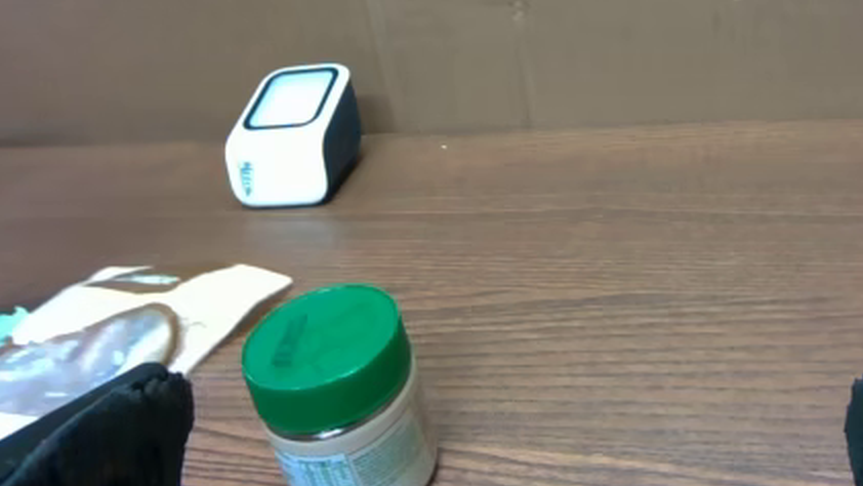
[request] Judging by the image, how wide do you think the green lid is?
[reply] Roughly 6.2 cm.
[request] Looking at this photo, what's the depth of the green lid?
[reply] Roughly 26.3 cm.
